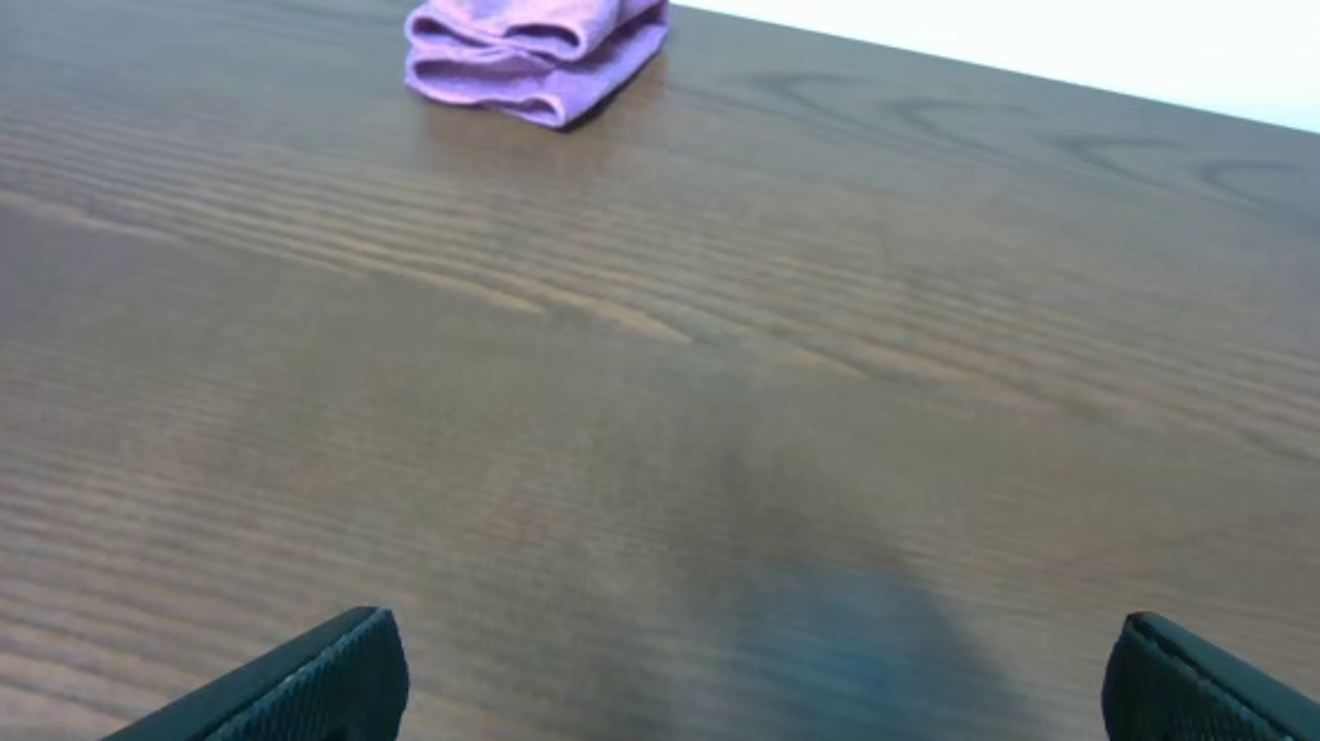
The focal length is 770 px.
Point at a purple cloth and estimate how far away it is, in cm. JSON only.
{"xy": [537, 27], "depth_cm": 40.3}
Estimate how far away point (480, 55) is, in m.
0.400
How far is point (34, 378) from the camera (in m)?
0.264
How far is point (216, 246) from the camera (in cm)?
32.2
